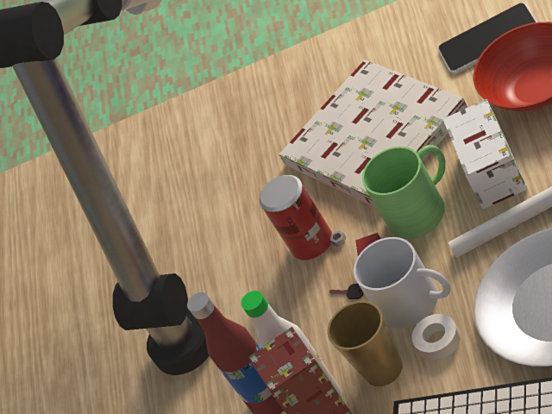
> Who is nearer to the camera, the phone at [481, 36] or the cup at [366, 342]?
cup
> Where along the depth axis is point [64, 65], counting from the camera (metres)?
4.68
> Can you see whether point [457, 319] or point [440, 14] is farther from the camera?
point [440, 14]
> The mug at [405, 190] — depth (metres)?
2.41
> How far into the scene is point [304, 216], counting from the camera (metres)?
2.47
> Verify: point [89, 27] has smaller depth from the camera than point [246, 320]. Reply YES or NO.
NO
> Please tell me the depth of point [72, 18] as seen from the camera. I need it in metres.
2.32
